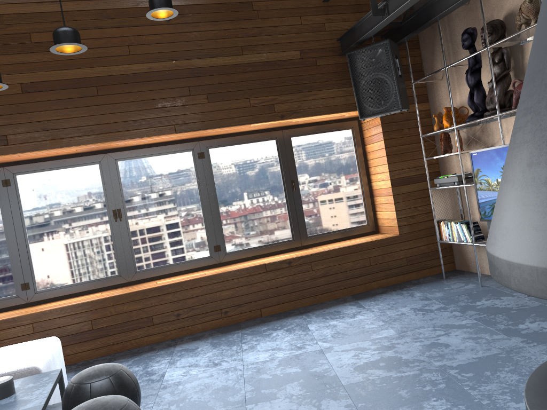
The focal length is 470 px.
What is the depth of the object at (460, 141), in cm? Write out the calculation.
Endpoints: (457, 130), (462, 150)
Actual size: about 21.3 cm
Size in the image = sqrt((462 - 457)^2 + (150 - 130)^2) = 21 px
Distance = focal length * actual size / size in the image = 470 * 21.3 / 21 = 476.7 cm
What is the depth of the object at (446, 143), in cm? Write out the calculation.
Endpoints: (443, 132), (447, 153)
Actual size: about 22.0 cm
Size in the image = sqrt((447 - 443)^2 + (153 - 132)^2) = 21 px
Distance = focal length * actual size / size in the image = 470 * 22.0 / 21 = 492.4 cm
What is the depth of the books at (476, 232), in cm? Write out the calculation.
Endpoints: (473, 222), (479, 242)
Actual size: about 20.5 cm
Size in the image = sqrt((479 - 473)^2 + (242 - 222)^2) = 21 px
Distance = focal length * actual size / size in the image = 470 * 20.5 / 21 = 458.8 cm
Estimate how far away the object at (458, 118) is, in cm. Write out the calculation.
Endpoints: (443, 116), (468, 116)
Actual size: about 25.6 cm
Size in the image = 468 - 443 = 25 px
Distance = focal length * actual size / size in the image = 470 * 25.6 / 25 = 481.3 cm
